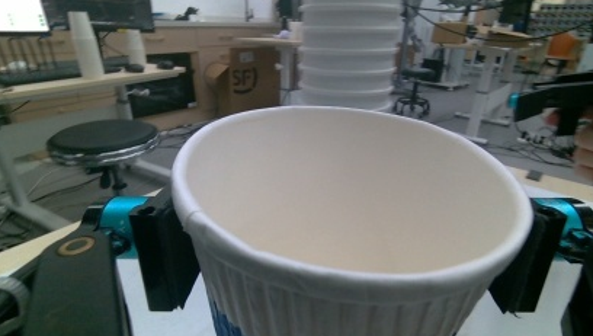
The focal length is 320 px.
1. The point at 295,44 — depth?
209.9 centimetres
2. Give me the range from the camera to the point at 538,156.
237.3 centimetres
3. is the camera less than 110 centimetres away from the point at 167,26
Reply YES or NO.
NO
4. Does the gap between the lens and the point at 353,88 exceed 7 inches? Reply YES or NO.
YES
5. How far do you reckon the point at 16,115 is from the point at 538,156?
330.3 centimetres
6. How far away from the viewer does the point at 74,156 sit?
91.8 centimetres
